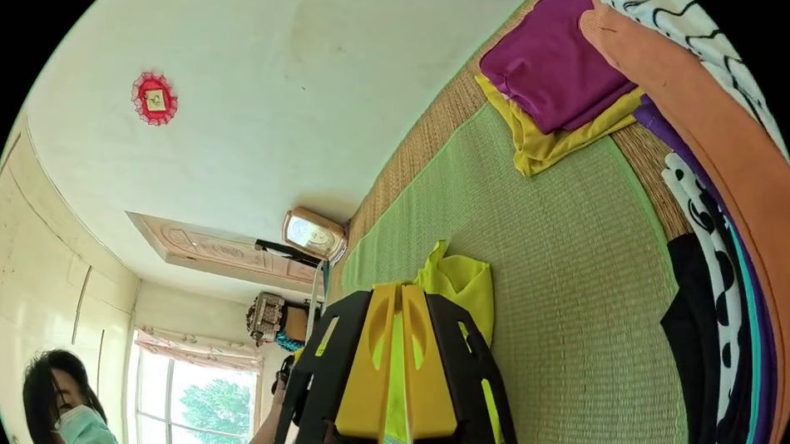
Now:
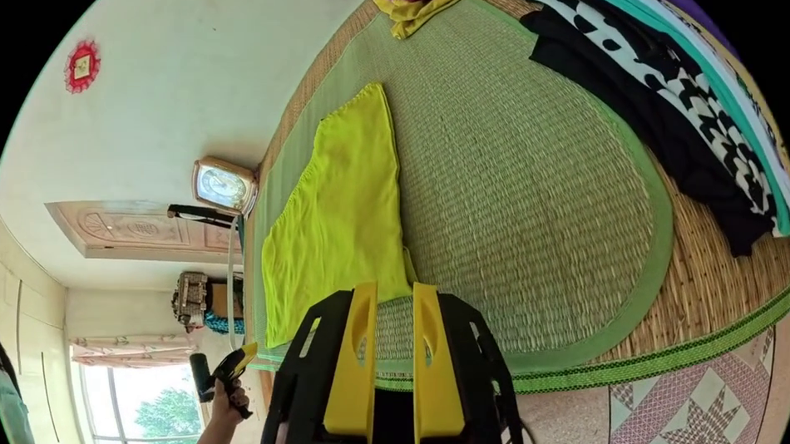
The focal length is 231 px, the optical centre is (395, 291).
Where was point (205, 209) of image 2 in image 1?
[293, 249]
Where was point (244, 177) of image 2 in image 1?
[334, 232]
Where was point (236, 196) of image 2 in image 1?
[324, 245]
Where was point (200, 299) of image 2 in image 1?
[275, 320]
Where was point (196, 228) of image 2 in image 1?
[281, 260]
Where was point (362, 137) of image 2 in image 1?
[482, 306]
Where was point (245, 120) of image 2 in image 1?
[338, 180]
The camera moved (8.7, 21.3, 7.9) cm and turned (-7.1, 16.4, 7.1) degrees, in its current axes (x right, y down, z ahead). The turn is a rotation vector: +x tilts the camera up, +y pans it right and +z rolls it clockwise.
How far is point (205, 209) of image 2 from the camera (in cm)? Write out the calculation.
Match in image 1: (293, 249)
Lens distortion: too large to triangulate
Depth ≈ 137.8 cm
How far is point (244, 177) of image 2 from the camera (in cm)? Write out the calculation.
Match in image 1: (334, 232)
Lens distortion: too large to triangulate
Depth ≈ 110.8 cm
